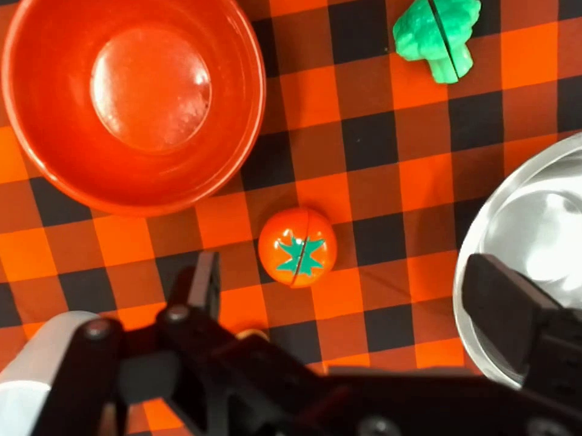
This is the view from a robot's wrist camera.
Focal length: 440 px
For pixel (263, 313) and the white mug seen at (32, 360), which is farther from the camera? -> Probably pixel (263, 313).
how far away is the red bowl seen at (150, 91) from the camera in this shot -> That's 12.6 inches.
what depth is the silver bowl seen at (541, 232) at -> The depth is 14.6 inches.
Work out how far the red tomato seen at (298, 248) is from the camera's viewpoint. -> I'd say 12.4 inches.
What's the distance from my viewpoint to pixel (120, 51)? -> Estimated at 12.3 inches.
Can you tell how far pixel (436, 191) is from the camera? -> Maybe 14.1 inches.
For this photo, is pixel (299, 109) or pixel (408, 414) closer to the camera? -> That would be pixel (408, 414).
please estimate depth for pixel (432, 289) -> Estimated at 15.0 inches.
